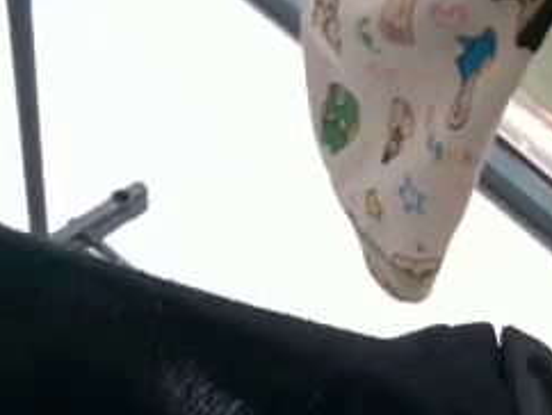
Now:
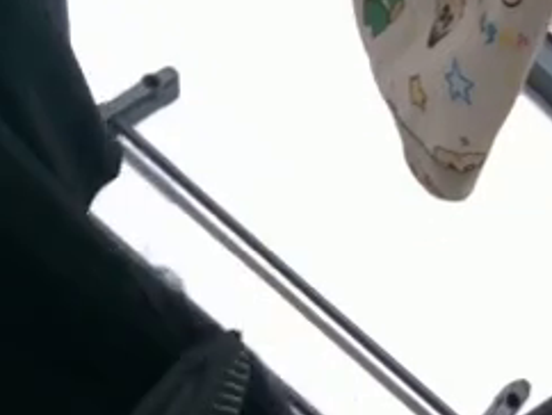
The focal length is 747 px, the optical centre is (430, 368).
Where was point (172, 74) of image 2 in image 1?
[141, 188]
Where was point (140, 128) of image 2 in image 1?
[108, 240]
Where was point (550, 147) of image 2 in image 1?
[507, 240]
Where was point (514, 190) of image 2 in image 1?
[476, 284]
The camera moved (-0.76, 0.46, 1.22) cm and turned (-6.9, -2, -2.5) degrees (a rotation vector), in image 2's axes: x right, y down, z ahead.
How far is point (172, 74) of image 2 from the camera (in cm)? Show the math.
Match in image 1: (141, 188)
Lens distortion: small
With the camera's turn undone = (141, 188) rotated by (6.9, 2, 2.5) degrees = (171, 80)
Parallax in y = 80 − 74 = 6 px, too small to triangulate
Estimated depth ≈ 113.0 cm
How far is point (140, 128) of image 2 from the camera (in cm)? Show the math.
Match in image 1: (108, 240)
Lens distortion: small
With the camera's turn undone = (108, 240) rotated by (6.9, 2, 2.5) degrees = (137, 134)
Parallax in y = 134 − 128 = 6 px, too small to triangulate
Estimated depth ≈ 112.1 cm
